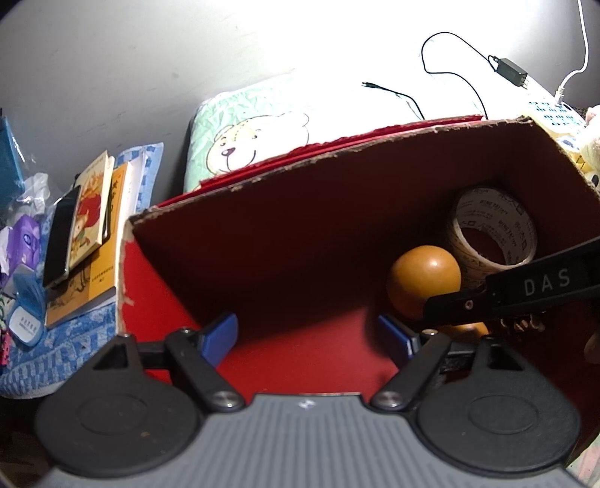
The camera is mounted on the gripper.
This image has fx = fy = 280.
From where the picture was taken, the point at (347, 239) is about 21.6 cm away.
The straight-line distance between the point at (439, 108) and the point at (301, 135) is 22.9 cm.
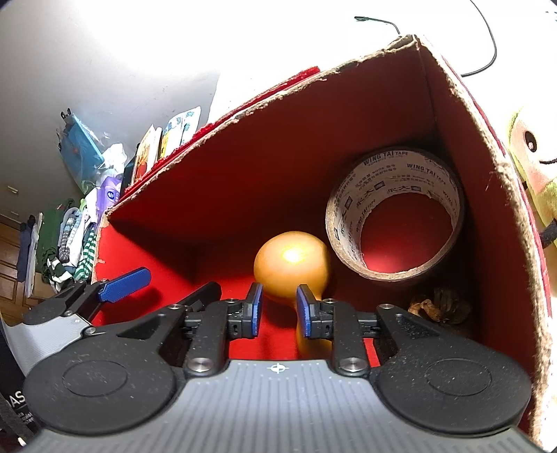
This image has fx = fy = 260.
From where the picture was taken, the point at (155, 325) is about 7.5 cm away.
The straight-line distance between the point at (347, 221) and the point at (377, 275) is 5.5 cm.
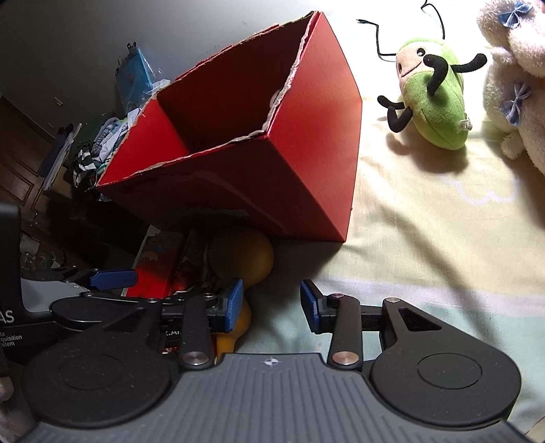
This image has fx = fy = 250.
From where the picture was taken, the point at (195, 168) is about 16.5 cm away.
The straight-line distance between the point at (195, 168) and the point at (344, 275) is 14.1 cm.
